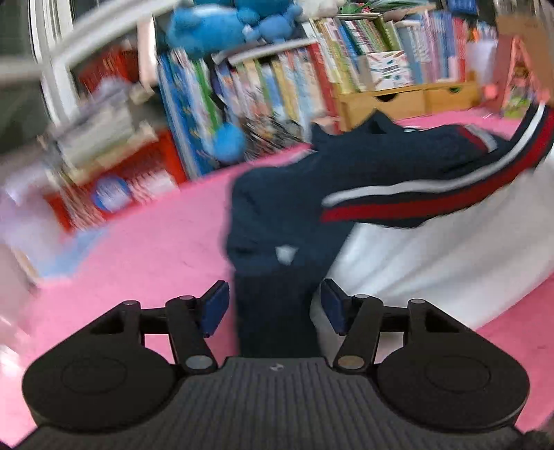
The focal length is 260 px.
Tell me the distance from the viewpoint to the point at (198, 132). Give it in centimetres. It's roughly 47.8 cm from the lens.
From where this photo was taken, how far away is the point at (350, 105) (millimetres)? Approximately 502 mm.
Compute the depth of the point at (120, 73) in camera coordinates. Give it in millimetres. It's about 386 mm away.
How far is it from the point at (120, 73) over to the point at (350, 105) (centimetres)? My estimate is 49.2 cm.
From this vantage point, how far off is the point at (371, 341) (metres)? I'd estimate 0.067 m.
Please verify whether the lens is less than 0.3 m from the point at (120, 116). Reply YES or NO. NO
